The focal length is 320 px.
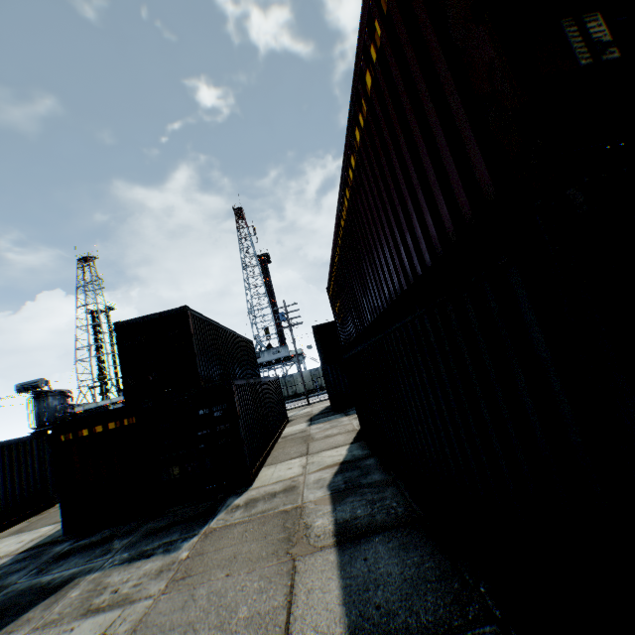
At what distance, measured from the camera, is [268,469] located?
32.9ft

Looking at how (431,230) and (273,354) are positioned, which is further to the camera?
(273,354)

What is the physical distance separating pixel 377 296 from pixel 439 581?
3936mm

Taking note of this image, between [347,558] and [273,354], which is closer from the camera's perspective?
[347,558]

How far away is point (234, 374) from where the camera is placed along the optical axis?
15977 millimetres

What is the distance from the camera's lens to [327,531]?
5.21 m

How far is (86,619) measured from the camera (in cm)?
448

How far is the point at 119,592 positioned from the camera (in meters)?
4.97

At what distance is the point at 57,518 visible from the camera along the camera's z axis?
427 inches

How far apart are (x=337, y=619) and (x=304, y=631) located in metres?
0.36

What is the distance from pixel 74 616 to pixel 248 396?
6896 millimetres

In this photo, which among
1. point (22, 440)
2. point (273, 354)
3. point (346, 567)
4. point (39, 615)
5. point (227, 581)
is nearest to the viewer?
point (346, 567)

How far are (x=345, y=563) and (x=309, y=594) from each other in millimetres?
647

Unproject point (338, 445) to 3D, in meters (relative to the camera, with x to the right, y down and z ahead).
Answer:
(0.72, 4.36, 10.77)

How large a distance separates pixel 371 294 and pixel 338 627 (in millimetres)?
4705

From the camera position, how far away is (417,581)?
11.7 feet

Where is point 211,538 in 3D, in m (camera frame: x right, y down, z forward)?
(-2.03, 4.23, 6.09)

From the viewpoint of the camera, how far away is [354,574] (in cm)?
396

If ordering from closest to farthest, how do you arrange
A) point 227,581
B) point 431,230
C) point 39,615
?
point 431,230 → point 227,581 → point 39,615

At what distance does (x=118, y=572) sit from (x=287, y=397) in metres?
39.2

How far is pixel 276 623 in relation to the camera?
11.4 feet

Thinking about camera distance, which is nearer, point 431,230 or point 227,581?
point 431,230

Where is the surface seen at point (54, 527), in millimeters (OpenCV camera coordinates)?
(-8128, 6475, 9797)
